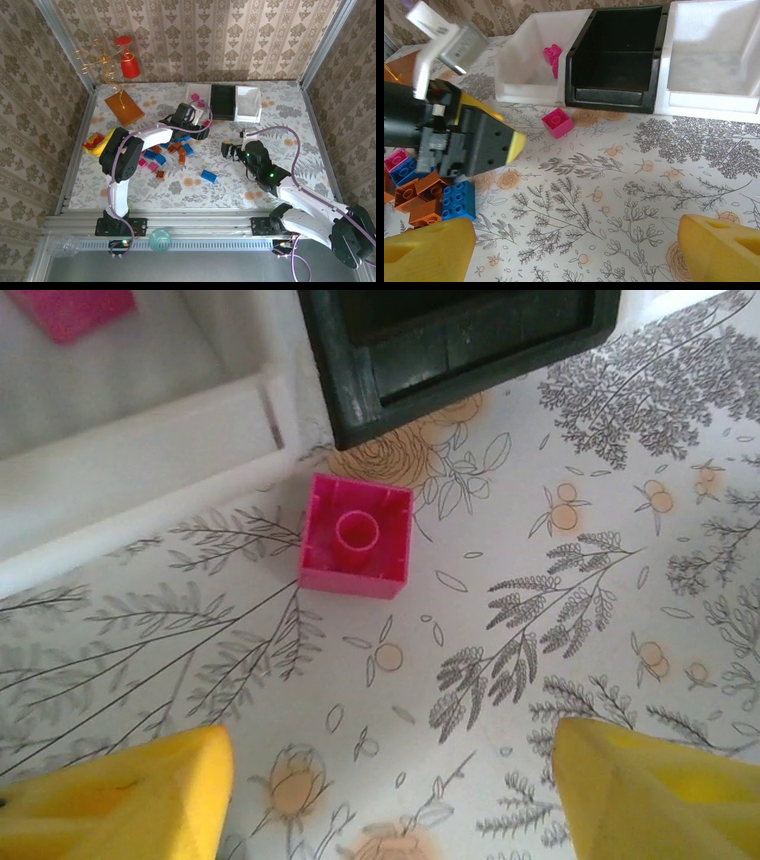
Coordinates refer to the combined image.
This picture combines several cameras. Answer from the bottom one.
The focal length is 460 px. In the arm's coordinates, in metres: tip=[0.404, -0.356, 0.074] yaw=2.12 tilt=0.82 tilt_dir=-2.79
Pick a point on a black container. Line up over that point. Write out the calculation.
Black container: at (463, 339)
Going straight down, the gripper lands at: (358, 745)
Error right in the image ≈ 0.027 m
Error up in the image ≈ 0.123 m
Image right, in the arm's axes = (cos(yaw), sin(yaw)) = (cos(2.12), sin(2.12)) = (-0.522, 0.853)
Image up, in the arm's axes = (-sin(yaw), cos(yaw)) = (-0.853, -0.522)
Move = error right × image right + error up × image up = 0.027 × (-0.522, 0.853) + 0.123 × (-0.853, -0.522) = (-0.119, -0.041) m
Target = tip + move = (0.404, -0.356) + (-0.119, -0.041) = (0.285, -0.397) m
Distance to move = √((-0.119)² + (-0.041)²) = 0.126 m
Already lined up (within 0.02 m)? 0.126 ≥ 0.02, so no
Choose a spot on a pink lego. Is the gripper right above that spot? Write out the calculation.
Pink lego: at (356, 533)
Going straight down, the gripper lands at: (358, 745)
Error right in the image ≈ -0.004 m
Error up in the image ≈ 0.062 m
Image right, in the arm's axes = (cos(yaw), sin(yaw)) = (cos(2.12), sin(2.12)) = (-0.522, 0.853)
Image up, in the arm's axes = (-sin(yaw), cos(yaw)) = (-0.853, -0.522)
Move = error right × image right + error up × image up = -0.004 × (-0.522, 0.853) + 0.062 × (-0.853, -0.522) = (-0.051, -0.036) m
Target = tip + move = (0.404, -0.356) + (-0.051, -0.036) = (0.353, -0.392) m
Distance to move = √((-0.051)² + (-0.036)²) = 0.062 m
Lined up (within 0.02 m)? 0.062 ≥ 0.02, so no
